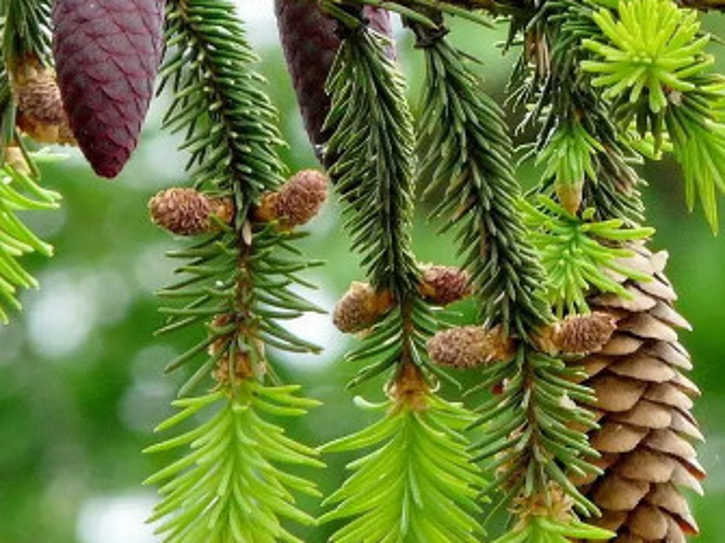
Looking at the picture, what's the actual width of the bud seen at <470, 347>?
0.3 inches
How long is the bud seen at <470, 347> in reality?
0.7 inches
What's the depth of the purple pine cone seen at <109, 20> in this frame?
18.3 inches
